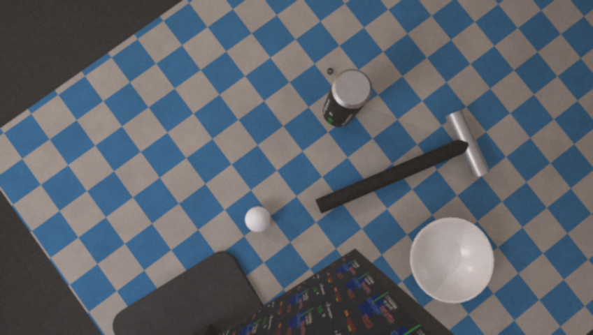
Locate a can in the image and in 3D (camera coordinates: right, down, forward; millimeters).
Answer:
(347,97), at (65, -91, 436)

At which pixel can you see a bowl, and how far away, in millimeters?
(452, 259), 552 millimeters

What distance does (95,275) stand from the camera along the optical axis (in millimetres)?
545

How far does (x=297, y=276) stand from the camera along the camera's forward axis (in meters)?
0.550

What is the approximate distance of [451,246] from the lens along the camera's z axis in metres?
0.554

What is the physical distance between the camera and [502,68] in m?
0.582

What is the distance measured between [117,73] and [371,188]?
0.463m

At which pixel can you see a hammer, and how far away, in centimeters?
[415, 165], 54.1 centimeters

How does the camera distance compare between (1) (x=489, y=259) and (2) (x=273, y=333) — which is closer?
(2) (x=273, y=333)

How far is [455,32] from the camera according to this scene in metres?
0.585

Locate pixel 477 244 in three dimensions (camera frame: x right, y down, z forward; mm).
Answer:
(285, 122, 534)

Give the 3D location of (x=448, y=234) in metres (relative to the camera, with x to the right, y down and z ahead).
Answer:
(0.248, 0.109, 0.553)

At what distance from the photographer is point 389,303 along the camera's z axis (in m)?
0.231

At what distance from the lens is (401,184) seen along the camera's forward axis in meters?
0.564

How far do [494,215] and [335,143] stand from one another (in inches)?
11.40

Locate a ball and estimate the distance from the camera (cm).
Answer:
(257, 219), 51.6 cm

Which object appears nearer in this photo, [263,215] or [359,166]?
[263,215]

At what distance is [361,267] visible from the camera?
335mm

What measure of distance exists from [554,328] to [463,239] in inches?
8.23

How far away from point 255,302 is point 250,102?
326 mm
